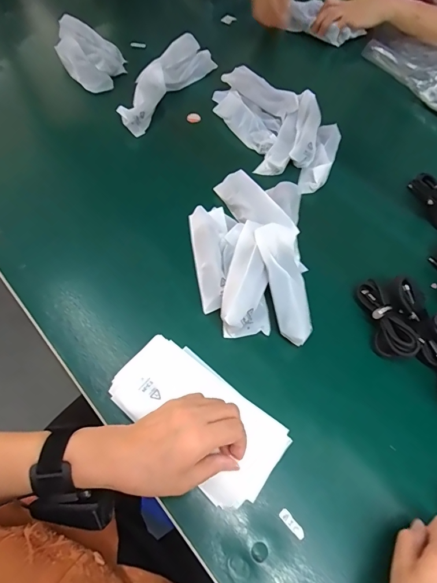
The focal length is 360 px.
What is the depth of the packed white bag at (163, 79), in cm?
67.0
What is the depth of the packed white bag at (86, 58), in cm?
70.6
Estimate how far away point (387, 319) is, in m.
0.423
